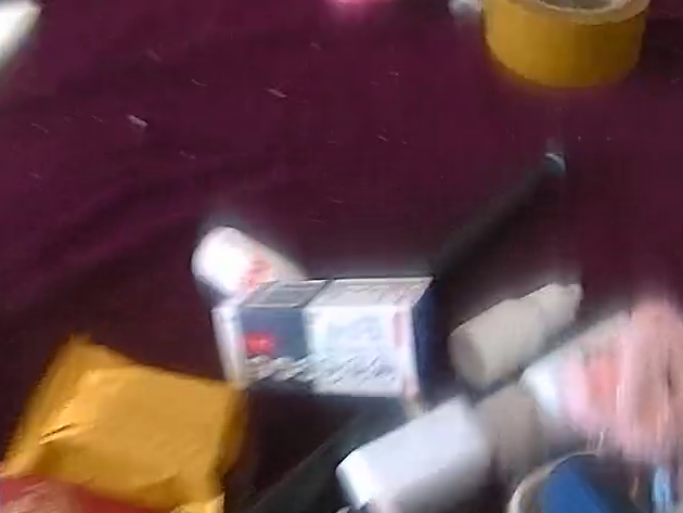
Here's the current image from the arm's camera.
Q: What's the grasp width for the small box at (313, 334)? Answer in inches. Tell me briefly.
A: Best guess: 1.6 inches.
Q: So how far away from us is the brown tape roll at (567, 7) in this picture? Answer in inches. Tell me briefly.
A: 13.1 inches.
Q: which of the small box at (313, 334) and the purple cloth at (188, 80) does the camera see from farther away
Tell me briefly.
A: It would be the purple cloth.
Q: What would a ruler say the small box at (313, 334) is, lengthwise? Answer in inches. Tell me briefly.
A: Roughly 3.0 inches at its longest.
